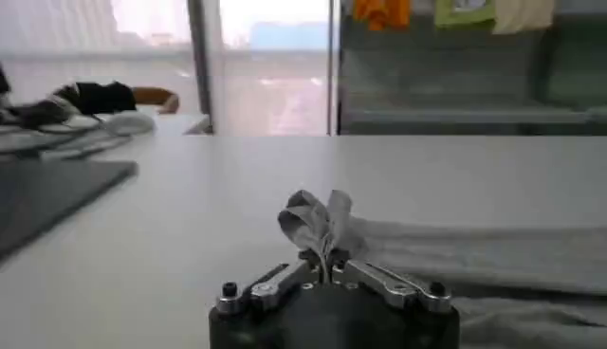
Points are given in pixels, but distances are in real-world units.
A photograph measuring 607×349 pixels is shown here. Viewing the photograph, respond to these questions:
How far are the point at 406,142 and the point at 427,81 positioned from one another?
103.2cm

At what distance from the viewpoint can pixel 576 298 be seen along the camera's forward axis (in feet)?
0.72

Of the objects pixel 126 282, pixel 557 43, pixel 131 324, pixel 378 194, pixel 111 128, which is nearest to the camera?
pixel 131 324

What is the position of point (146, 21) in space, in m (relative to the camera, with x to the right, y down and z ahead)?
(-0.837, -0.832, 1.644)

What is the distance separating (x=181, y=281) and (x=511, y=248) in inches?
10.94

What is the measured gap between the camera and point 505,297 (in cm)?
22.4

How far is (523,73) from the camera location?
1.42 meters

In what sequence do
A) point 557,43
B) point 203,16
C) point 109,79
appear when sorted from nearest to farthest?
point 557,43
point 203,16
point 109,79

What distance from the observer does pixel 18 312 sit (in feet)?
0.70

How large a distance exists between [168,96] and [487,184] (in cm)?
152.7

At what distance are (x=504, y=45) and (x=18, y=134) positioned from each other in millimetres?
1727

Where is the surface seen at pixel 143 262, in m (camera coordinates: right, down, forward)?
(-0.136, 0.071, 0.262)

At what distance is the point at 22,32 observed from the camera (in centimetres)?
170.2

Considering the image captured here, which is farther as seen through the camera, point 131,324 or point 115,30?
point 115,30

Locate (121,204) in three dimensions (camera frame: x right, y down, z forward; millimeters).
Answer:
(-210, 30, 357)

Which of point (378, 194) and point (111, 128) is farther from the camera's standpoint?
point (111, 128)

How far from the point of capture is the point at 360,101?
1.30 meters

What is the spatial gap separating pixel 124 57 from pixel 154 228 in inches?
70.70

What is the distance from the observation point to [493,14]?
100.3 centimetres

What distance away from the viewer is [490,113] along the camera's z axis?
3.724ft

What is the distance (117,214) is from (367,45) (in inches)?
52.66

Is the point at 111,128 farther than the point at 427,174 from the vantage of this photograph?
Yes

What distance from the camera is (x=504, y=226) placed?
31.2cm
